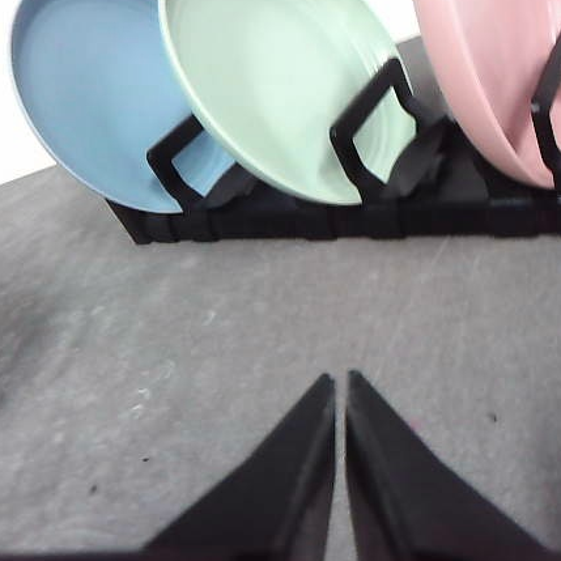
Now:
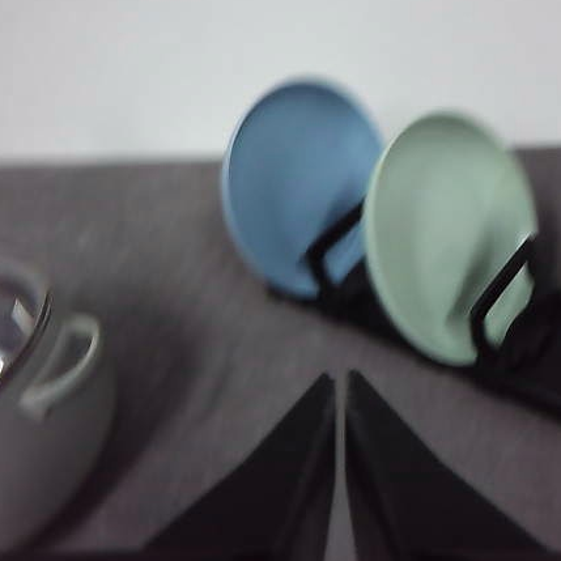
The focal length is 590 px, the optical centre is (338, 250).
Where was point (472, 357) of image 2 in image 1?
[355, 198]
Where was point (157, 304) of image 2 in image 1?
[9, 294]
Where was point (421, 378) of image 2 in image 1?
[312, 253]
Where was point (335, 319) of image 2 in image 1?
[209, 236]
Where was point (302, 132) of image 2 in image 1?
[114, 36]
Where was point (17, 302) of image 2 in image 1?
out of view
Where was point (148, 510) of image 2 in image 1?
out of view
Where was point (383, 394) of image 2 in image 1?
[270, 282]
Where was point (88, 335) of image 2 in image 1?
out of view
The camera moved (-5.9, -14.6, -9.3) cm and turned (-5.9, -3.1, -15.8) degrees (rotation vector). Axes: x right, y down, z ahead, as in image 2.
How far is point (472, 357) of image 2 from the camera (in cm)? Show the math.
Match in image 1: (355, 198)
Lens distortion: small
Corrected for the turn = (355, 198) rotated by (5.9, 3.1, 15.8) degrees = (409, 148)
Parallax in y = 148 − 357 = -209 px
Pixels from centre = 148 − 250 = -102 px
Depth = (focal length × move down − pixels from centre × move ahead) / parallax = (590 × (-14.6) − (-102) × (-9.3)) / (-209) = (-8614 − 948.6) / (-209) = -9562.6 / (-209) = 45.8 cm
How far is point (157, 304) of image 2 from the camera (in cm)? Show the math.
Match in image 1: (9, 294)
Lens distortion: small
Corrected for the turn = (9, 294) rotated by (5.9, 3.1, 15.8) degrees = (56, 149)
Parallax in y = 149 − 304 = -155 px
Pixels from centre = 149 − 250 = -101 px
Depth = (focal length × move down − pixels from centre × move ahead) / parallax = (590 × (-14.6) − (-101) × (-9.3)) / (-155) = (-8614 − 939.3) / (-155) = -9553.3 / (-155) = 61.6 cm
